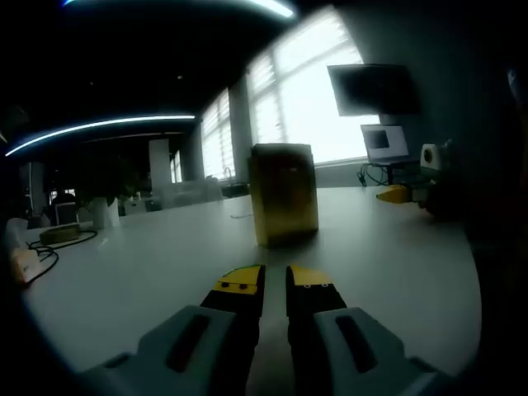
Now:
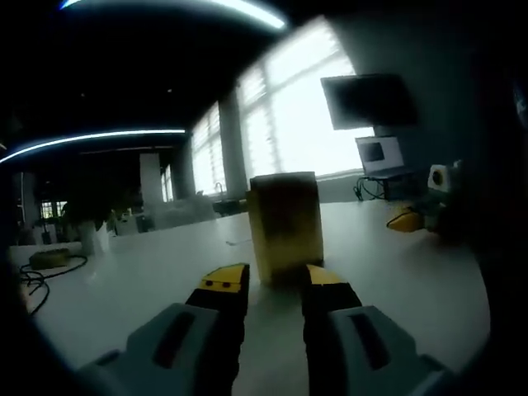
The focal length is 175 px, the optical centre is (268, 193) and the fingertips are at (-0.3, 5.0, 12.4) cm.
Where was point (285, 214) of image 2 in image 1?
[283, 183]
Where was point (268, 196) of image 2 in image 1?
[267, 163]
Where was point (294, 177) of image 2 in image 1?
[291, 148]
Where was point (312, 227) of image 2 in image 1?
[308, 199]
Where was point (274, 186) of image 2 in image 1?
[273, 155]
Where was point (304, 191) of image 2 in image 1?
[300, 162]
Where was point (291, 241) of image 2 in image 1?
[287, 210]
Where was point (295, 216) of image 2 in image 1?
[292, 187]
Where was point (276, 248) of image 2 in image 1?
[273, 216]
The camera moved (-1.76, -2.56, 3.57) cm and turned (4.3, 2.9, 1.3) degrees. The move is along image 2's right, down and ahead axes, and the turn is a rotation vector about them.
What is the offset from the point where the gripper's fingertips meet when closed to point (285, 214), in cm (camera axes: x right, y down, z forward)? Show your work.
Same point in image 1: (283, 183)
Lens distortion: small
With the camera's turn undone = (283, 183) rotated by (-4.3, -2.9, -1.3) degrees = (274, 196)
Disparity in y = 196 - 214 = -18 px
Pixels from centre = 196 - 193 = 3 px
Depth = (focal length · move down - pixels from centre · move ahead) / disparity = (175 · (-2.56) - 3 · 3.57) / (-18) = (-448 - 10.71) / (-18) = -458.71 / (-18) = 25.5 cm
Right of the camera = (x - centre x) · depth / focal length = (285 - 268) · 25.5 / 175 = 2.5 cm
Down from the camera = (y - centre y) · depth / focal length = (214 - 193) · 25.5 / 175 = 3.1 cm
Offset = (right, down, depth) - fingertips = (2.5, 3.1, 25.5) - (-0.3, 5.0, 12.4) = (2.8, -1.9, 13.1) cm
Is that point where the fingertips would close? no
